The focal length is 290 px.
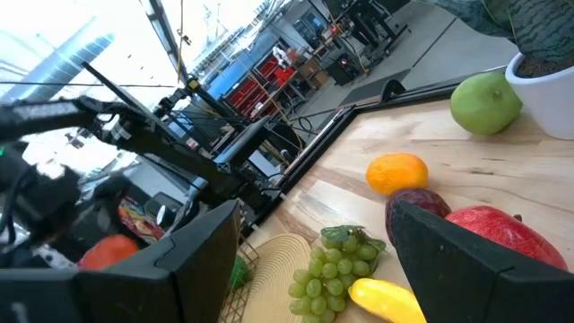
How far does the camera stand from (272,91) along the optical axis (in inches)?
195.44

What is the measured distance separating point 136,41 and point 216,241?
427.8 cm

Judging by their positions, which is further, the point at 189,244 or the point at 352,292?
the point at 352,292

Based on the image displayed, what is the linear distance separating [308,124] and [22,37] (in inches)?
151.44

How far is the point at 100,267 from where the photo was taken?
337 mm

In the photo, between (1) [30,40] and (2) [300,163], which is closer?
(2) [300,163]

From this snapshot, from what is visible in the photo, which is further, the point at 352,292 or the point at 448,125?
the point at 448,125

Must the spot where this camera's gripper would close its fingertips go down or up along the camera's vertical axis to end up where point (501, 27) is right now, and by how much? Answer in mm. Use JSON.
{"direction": "up", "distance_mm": 139}

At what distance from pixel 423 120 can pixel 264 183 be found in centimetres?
46.5

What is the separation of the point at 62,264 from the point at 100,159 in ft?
12.305

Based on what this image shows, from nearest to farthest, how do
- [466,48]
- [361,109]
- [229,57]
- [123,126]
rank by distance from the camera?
[123,126] < [361,109] < [466,48] < [229,57]

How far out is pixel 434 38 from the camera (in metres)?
3.780

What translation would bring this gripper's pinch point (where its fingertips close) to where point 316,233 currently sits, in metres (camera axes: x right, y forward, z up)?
(0.035, 0.399, -0.103)

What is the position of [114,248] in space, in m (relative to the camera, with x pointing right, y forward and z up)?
(-0.215, 0.354, -0.103)

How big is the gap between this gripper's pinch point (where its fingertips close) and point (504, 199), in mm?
262

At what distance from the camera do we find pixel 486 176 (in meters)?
0.317

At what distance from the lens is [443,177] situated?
36.8 cm

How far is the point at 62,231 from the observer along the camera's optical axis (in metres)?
0.365

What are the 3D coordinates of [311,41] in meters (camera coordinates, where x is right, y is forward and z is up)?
(0.364, 4.938, 2.073)

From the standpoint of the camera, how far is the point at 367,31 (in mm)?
4540

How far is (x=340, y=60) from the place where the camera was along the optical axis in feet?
15.938

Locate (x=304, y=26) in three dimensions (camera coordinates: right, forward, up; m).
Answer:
(0.238, 4.860, 2.298)

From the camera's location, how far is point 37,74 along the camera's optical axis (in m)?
3.095

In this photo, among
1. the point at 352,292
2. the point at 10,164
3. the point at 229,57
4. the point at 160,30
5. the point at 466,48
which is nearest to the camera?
the point at 352,292

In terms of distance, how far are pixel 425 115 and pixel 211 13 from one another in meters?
4.795

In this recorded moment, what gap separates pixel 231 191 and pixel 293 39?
4713 mm

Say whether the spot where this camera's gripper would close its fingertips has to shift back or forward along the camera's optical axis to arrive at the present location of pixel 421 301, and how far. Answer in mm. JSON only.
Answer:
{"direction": "back", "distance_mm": 23}
